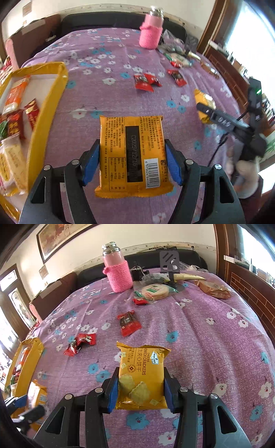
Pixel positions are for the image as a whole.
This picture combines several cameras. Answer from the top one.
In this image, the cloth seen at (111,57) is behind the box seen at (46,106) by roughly 0.152 meters.
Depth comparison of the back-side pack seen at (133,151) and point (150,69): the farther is point (150,69).
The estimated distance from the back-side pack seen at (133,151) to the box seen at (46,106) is 0.140 meters.
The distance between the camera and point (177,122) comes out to 0.191 meters.
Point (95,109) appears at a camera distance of 0.176 meters.
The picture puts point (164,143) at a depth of 0.103 meters.
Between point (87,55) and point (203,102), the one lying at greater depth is point (87,55).
